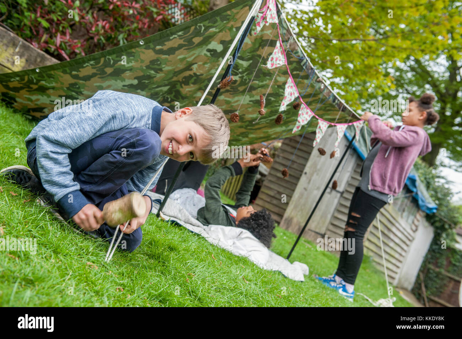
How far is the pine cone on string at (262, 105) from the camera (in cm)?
318.8
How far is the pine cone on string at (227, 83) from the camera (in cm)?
262.3
